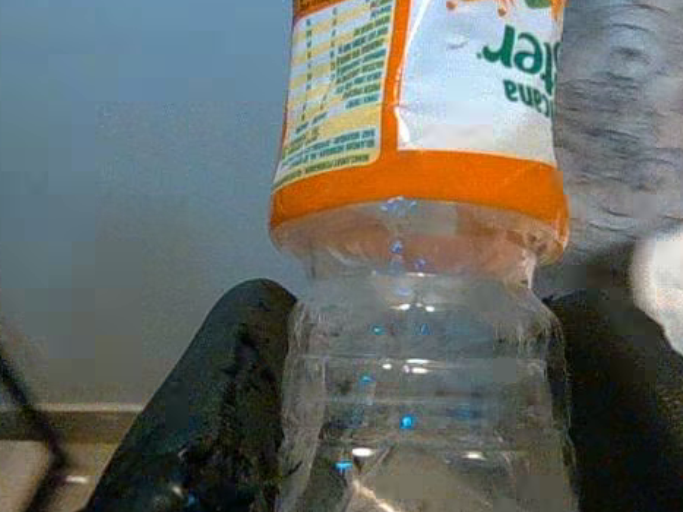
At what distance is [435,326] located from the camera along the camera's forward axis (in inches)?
3.01

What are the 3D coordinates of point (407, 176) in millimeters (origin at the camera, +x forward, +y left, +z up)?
(76, -9, 10)

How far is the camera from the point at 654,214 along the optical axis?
41.1 centimetres

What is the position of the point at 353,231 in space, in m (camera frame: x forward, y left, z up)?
(0.081, -0.002, 0.003)

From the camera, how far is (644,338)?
0.074 m

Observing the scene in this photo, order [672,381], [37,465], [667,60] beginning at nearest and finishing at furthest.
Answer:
[672,381], [667,60], [37,465]

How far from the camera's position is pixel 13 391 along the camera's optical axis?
0.885m

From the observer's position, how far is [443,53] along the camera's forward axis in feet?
0.259

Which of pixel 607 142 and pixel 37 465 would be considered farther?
pixel 37 465

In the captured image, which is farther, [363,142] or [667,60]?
[667,60]

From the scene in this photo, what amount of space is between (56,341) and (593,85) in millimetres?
822

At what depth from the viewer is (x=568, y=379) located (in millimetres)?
82

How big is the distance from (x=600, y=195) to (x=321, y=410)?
0.396 m

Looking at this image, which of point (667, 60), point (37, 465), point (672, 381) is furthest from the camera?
point (37, 465)

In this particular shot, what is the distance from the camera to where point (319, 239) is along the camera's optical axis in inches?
3.33

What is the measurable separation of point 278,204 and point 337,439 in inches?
1.36

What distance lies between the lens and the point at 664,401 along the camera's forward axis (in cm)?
6.4

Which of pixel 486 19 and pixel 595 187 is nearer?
pixel 486 19

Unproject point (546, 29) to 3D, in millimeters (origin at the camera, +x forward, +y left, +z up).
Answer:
(85, -30, 33)

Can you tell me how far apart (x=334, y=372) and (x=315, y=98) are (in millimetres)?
39

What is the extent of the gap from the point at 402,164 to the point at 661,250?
0.410 m

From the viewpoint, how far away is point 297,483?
77mm

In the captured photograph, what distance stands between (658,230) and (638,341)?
15.47 inches
